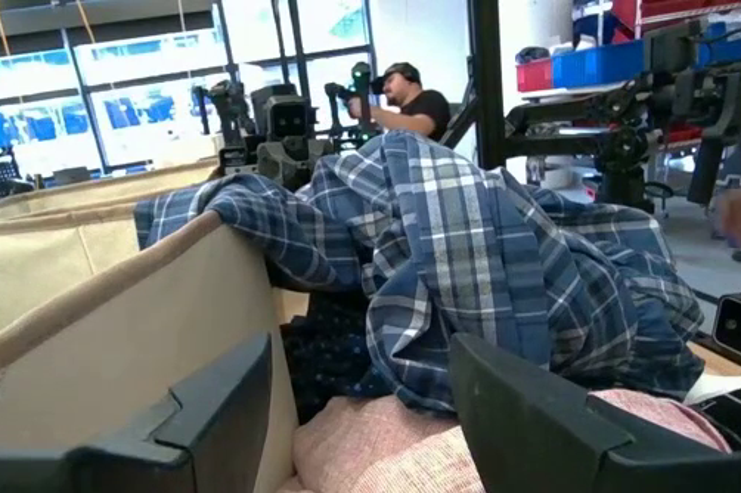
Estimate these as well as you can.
If the image were mistakenly rotated 180 degrees, which side of centre would the plaid shirt located at [526, 267] land on, right or left?

Left.

Which side edge of the frame is the plaid shirt located at [526, 267] closest to: right or left?

Right.

